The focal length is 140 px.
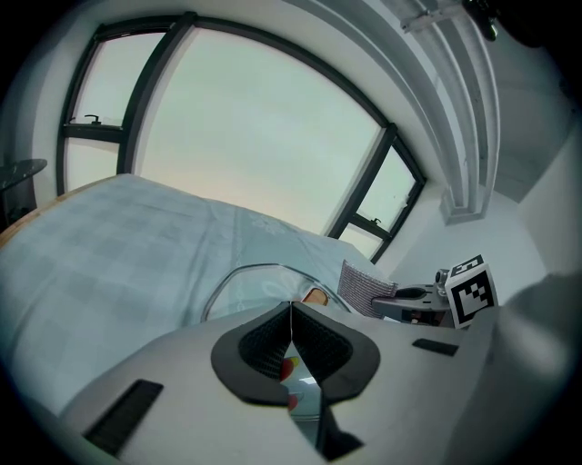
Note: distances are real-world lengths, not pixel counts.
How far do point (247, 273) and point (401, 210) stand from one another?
1865 millimetres

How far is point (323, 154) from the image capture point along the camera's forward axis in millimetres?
912

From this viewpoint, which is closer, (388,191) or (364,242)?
(388,191)

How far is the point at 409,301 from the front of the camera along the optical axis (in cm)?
15.8

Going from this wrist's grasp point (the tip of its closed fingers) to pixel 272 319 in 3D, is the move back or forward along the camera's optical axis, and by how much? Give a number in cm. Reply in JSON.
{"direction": "back", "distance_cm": 3.0}

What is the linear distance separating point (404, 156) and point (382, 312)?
4.978ft

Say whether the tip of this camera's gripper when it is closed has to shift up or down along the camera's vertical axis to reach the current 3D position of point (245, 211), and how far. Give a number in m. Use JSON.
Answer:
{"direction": "up", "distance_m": 0.155}

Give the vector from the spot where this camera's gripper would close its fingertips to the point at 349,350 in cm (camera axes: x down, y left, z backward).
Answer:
(0.3, -2.0, 5.8)

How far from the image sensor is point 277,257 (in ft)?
1.31

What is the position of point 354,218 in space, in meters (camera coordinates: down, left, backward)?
(-0.138, -0.570, -1.196)

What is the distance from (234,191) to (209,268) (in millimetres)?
758

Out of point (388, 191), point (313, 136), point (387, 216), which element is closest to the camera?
point (313, 136)

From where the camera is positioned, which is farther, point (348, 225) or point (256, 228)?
point (348, 225)

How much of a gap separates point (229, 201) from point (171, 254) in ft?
2.46

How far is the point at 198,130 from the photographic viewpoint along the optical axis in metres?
0.62

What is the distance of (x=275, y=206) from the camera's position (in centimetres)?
101.6

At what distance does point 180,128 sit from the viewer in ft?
1.90

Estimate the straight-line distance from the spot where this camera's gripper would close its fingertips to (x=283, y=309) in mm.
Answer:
20

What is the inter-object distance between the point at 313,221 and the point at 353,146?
69.8 centimetres

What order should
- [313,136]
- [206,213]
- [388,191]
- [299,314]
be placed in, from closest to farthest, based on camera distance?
[299,314] < [206,213] < [313,136] < [388,191]

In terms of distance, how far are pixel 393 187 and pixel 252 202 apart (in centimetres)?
138.5

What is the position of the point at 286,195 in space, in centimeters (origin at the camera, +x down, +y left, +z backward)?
(-28.0, 3.8, -99.6)

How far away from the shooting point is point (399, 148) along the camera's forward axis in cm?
95.1

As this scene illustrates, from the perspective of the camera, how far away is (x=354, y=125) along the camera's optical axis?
0.85 metres

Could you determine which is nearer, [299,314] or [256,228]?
[299,314]

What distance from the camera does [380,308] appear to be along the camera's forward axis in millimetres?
199

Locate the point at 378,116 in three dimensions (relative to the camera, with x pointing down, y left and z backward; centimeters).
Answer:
(-93.7, -69.3, -79.2)
